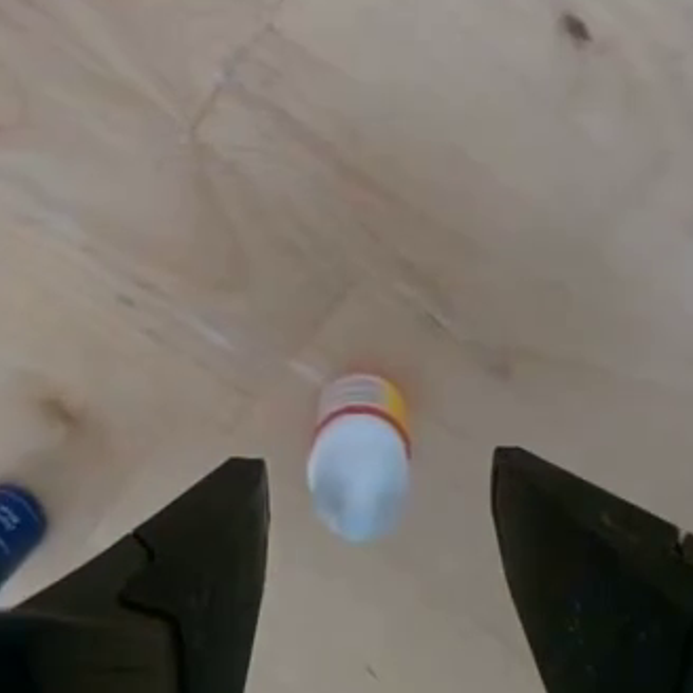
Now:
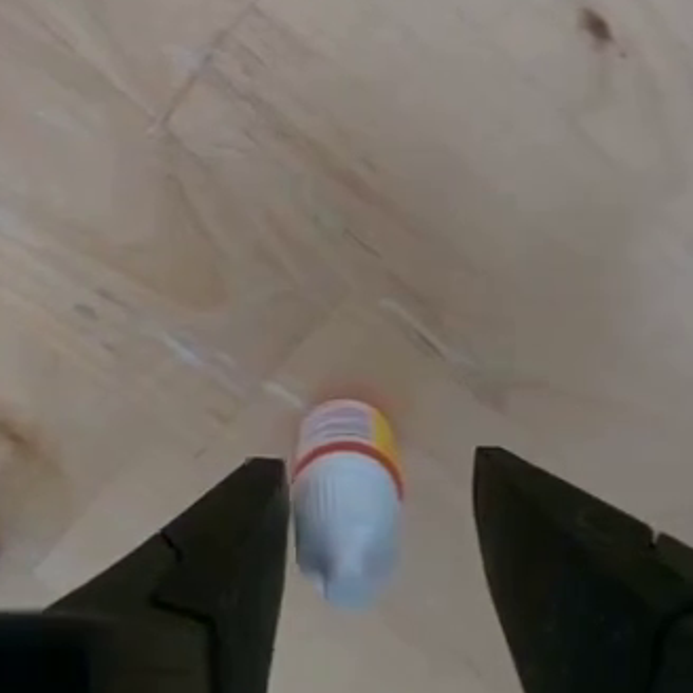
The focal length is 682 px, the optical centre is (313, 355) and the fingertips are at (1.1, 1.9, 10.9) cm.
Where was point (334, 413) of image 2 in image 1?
[350, 383]
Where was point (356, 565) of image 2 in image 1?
[368, 510]
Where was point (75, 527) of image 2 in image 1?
[121, 496]
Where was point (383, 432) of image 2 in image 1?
[394, 399]
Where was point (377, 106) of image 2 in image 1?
[383, 110]
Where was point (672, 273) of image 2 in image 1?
[661, 254]
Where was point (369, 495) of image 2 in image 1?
[381, 452]
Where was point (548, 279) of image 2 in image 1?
[545, 261]
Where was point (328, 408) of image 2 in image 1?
[344, 380]
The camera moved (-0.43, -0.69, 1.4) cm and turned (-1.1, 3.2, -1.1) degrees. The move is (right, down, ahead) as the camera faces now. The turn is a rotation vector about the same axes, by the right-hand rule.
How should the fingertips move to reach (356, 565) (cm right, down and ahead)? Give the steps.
Match in image 1: (368, 510)
Lens distortion: small
Corrected for the turn = (368, 510) rotated by (1.1, -3.2, 1.1) degrees = (327, 497)
Disparity in y = 497 − 565 = -68 px
Pixels from centre = 497 − 355 = 142 px
Depth = (focal length × move down − pixels from centre × move ahead) ÷ disparity = (682 × (-0.69) − 142 × 1.4) ÷ (-68) = (-470.58 − 198.8) ÷ (-68) = -669.38 ÷ (-68) = 9.8 cm
Right of the camera = (x − centre x) × depth ÷ focal length = (356 − 313) × 9.8 ÷ 682 = 0.6 cm
Down from the camera = (y − centre y) × depth ÷ focal length = (565 − 355) × 9.8 ÷ 682 = 3.0 cm
Offset = (right, down, depth) − fingertips = (0.6, 3.0, 9.8) − (1.1, 1.9, 10.9) = (-0.5, 1.1, -1.1) cm
Between the fingers? yes
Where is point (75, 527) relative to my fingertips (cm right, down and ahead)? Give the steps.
Match in image 1: (121, 496)
Lens distortion: small
Corrected for the turn = (121, 496) rotated by (1.1, -3.2, 1.1) degrees = (77, 481)
Disparity in y = 481 − 527 = -46 px
Pixels from centre = 481 − 355 = 126 px
Depth = (focal length × move down − pixels from centre × move ahead) ÷ disparity = (682 × (-0.69) − 126 × 1.4) ÷ (-46) = (-470.58 − 176.4) ÷ (-46) = -646.98 ÷ (-46) = 14.1 cm
Right of the camera = (x − centre x) × depth ÷ focal length = (75 − 313) × 14.1 ÷ 682 = -4.9 cm
Down from the camera = (y − centre y) × depth ÷ focal length = (527 − 355) × 14.1 ÷ 682 = 3.6 cm
Offset = (right, down, depth) − fingertips = (-4.9, 3.6, 14.1) − (1.1, 1.9, 10.9) = (-6.0, 1.7, 3.2) cm
Between the fingers? no
